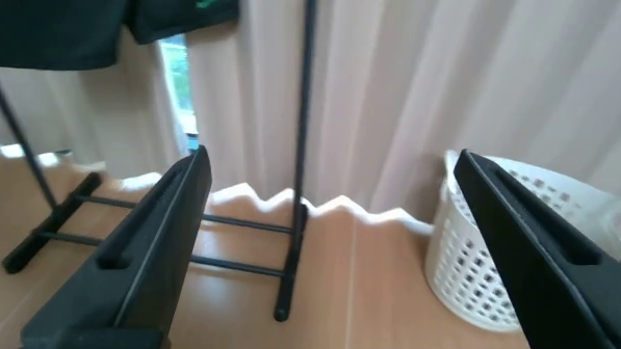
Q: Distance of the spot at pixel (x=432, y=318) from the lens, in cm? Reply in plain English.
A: The spot at pixel (x=432, y=318) appears at a camera distance of 90.0 centimetres.
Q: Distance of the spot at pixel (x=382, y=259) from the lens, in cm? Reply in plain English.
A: From where the picture was taken, the spot at pixel (x=382, y=259) is about 104.3 centimetres away.
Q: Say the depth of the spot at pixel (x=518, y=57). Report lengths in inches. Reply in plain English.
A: The distance between the lens and the spot at pixel (x=518, y=57) is 30.3 inches.
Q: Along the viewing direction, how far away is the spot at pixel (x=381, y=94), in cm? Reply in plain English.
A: The z-distance from the camera to the spot at pixel (x=381, y=94) is 91.8 centimetres.
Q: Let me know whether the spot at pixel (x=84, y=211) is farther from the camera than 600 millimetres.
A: Yes.
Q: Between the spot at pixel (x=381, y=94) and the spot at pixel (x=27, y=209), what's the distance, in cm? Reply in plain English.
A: The spot at pixel (x=27, y=209) lies at a distance from the spot at pixel (x=381, y=94) of about 117.1 centimetres.
